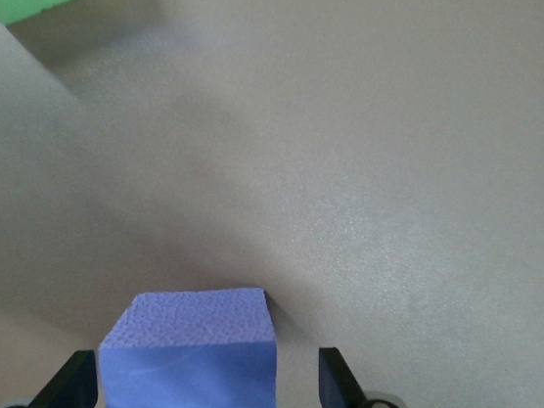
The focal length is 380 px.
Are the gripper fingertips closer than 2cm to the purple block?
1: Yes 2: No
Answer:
2: No
